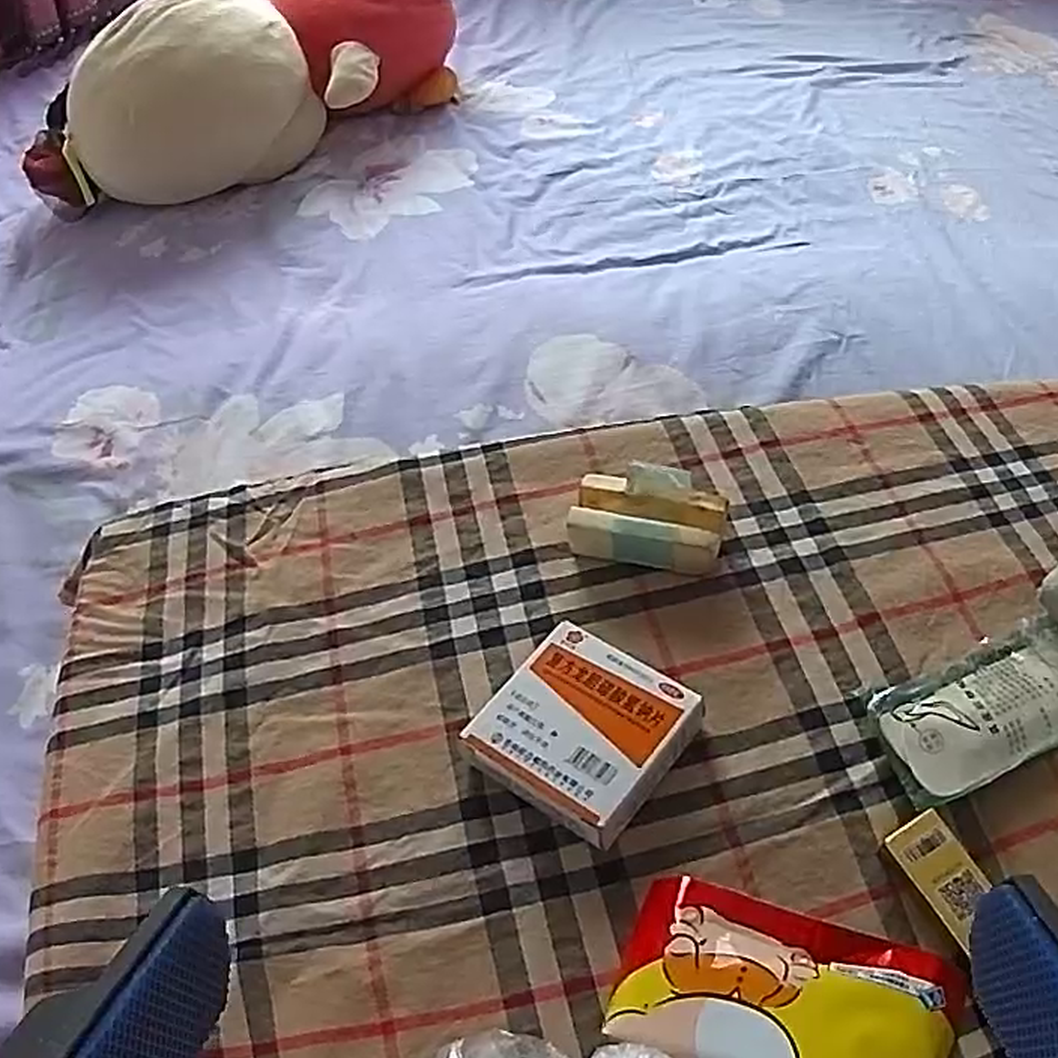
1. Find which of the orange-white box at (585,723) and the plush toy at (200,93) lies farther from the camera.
the plush toy
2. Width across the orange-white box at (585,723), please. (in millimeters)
I'd say 52 mm.
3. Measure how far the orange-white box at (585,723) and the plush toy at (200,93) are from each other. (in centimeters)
Estimated: 90.2 cm.
